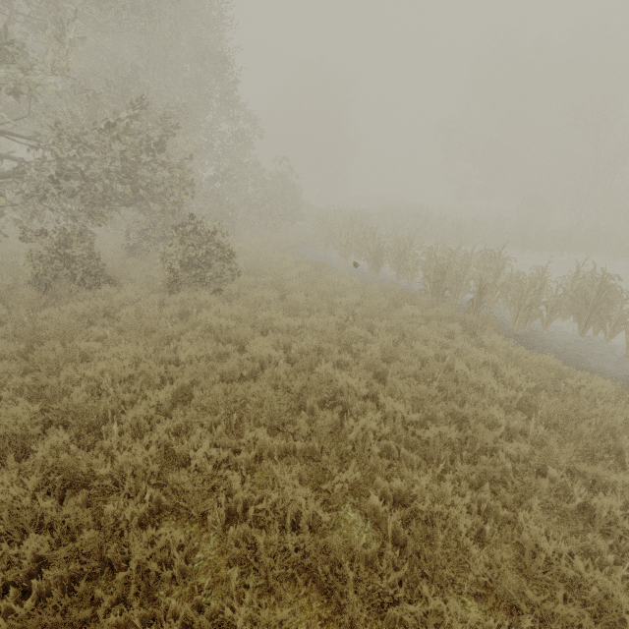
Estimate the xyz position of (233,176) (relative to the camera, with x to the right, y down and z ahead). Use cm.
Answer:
(-436, -743, 1692)

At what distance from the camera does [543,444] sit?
180 inches

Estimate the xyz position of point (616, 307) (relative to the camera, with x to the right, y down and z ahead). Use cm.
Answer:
(794, -19, 827)

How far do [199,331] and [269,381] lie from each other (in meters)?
2.61

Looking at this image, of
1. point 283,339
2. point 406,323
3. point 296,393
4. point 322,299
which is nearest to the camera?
point 296,393

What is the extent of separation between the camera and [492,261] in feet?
37.5

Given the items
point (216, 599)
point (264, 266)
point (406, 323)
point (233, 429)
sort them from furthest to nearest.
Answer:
point (264, 266), point (406, 323), point (233, 429), point (216, 599)

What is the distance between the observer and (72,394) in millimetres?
4840

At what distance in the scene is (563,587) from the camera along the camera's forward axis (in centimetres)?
293

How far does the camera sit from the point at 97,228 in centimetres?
1778

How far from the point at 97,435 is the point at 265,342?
3.29 m

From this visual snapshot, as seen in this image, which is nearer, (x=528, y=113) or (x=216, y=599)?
(x=216, y=599)

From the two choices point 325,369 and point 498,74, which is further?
point 498,74

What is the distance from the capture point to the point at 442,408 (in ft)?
17.2

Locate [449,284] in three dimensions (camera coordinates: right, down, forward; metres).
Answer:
(4.83, -1.07, 11.24)

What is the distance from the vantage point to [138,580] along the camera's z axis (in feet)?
10.2

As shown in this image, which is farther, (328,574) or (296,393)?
(296,393)

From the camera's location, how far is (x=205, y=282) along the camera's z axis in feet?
33.3

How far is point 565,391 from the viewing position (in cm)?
628

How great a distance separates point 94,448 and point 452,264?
11.1m
